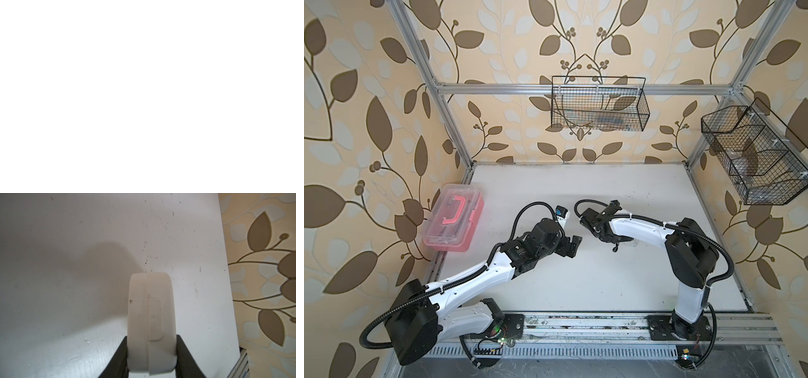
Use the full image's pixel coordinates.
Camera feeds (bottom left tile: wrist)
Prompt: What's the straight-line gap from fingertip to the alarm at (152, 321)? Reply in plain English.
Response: About 3 cm from the alarm at (152, 321).

